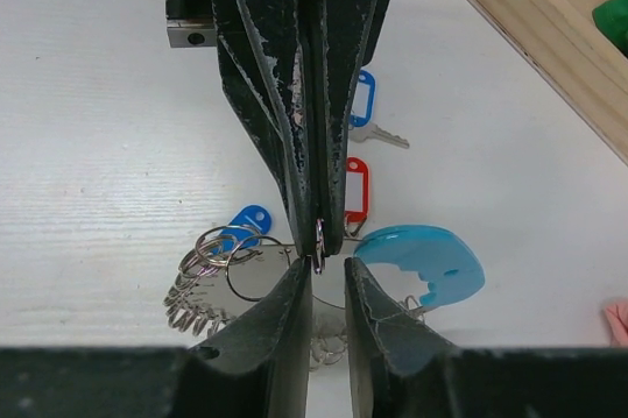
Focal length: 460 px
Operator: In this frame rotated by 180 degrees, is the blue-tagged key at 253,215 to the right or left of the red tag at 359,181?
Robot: Right.
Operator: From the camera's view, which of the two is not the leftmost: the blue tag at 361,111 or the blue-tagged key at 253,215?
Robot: The blue tag.
